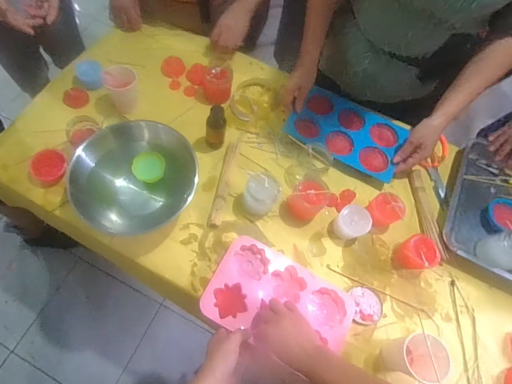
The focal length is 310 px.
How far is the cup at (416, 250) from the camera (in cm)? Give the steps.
Opposite edges: (391, 257), (441, 256)
Real span ≈ 9.8 cm
Span in pixels = √((441 - 391)² + (257 - 256)²) = 50 px
Depth = focal length × real span / span in pixels = 310 × 9.8 / 50 = 60.8 cm
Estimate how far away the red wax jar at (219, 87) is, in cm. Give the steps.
Opposite edges: (217, 66), (217, 105)
Real span ≈ 9.4 cm
Span in pixels = 105 - 66 = 39 px
Depth = focal length × real span / span in pixels = 310 × 9.4 / 39 = 74.7 cm
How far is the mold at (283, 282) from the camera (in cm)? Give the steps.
Opposite edges: (215, 269), (345, 342)
Real span ≈ 28.0 cm
Span in pixels = √((345 - 215)² + (342 - 269)²) = 149 px
Depth = focal length × real span / span in pixels = 310 × 28.0 / 149 = 58.3 cm
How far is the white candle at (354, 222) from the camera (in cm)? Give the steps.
Opposite edges: (333, 222), (372, 222)
Real span ≈ 8.2 cm
Span in pixels = 372 - 333 = 39 px
Depth = focal length × real span / span in pixels = 310 × 8.2 / 39 = 65.2 cm
